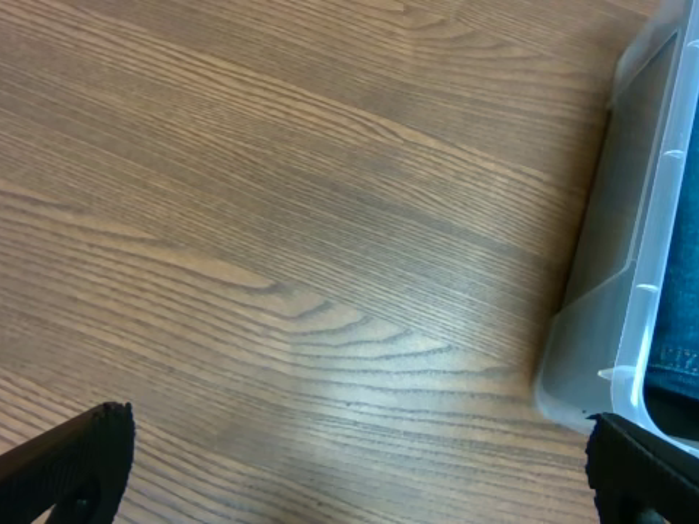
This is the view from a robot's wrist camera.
At what distance from the camera does the spot at pixel (494, 478) appear? Report lengths in mm. Return JSON. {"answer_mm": 318}
The spot at pixel (616, 374) is how far from the camera? Report lengths in mm. Return JSON. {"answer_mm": 211}
Estimate depth: the spot at pixel (599, 130). Report lengths in mm. Return JSON. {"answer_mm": 409}
How far does the camera sit from the spot at pixel (268, 37)? Report lengths in mm. Return JSON. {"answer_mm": 407}
Which is farther away in this picture, the spot at pixel (310, 322) or the spot at pixel (396, 130)? Return JSON. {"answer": "spot at pixel (396, 130)"}
Please compute the straight-line distance between the spot at pixel (599, 130) and the spot at pixel (268, 37). Report lengths in mm. Return JSON. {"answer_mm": 299}
